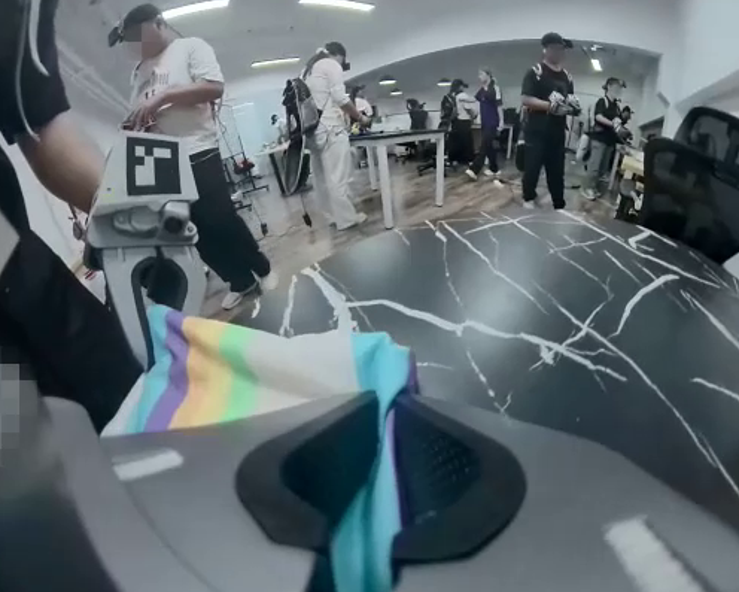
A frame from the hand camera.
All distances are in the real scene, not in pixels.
range the point at x=434, y=258 to the point at x=325, y=181 = 1.73 metres
depth at the point at x=577, y=410 = 0.09 metres
the point at x=434, y=258 distance from lens = 0.22 metres
distance from the point at x=577, y=410 to the point at x=395, y=216 = 2.16 metres
camera range to the point at x=395, y=216 = 2.08 metres
the point at x=325, y=105 depth from viewpoint = 1.26 metres
depth to the point at x=325, y=181 = 1.65 metres
viewer distance to the point at x=270, y=373 = 0.13 metres
